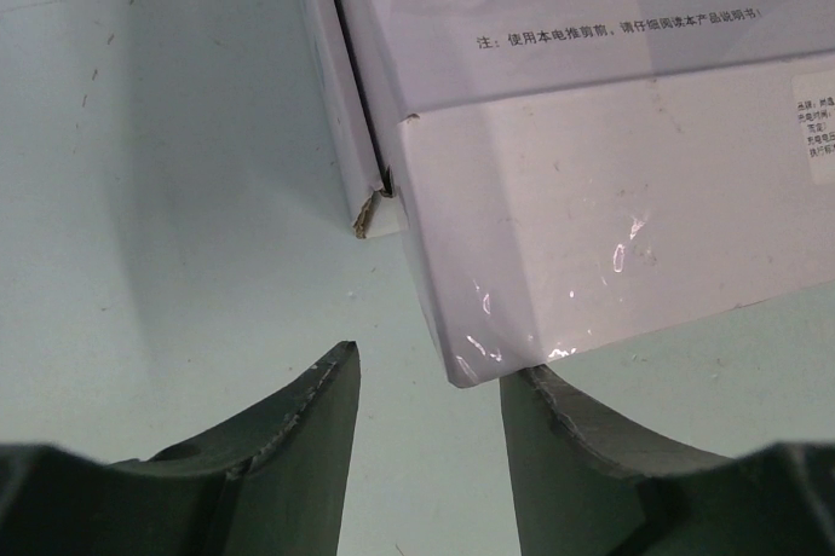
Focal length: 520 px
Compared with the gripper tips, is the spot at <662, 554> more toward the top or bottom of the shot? bottom
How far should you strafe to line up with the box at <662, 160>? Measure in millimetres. right 56mm
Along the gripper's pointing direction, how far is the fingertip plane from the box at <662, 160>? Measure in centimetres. 2.1cm
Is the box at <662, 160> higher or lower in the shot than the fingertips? higher
